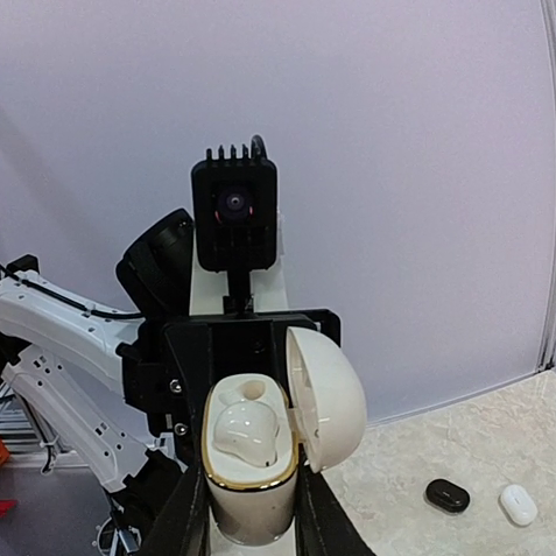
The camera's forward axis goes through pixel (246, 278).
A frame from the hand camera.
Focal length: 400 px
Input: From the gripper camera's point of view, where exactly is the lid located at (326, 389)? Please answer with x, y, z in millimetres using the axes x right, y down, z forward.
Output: (18, 25, 85)
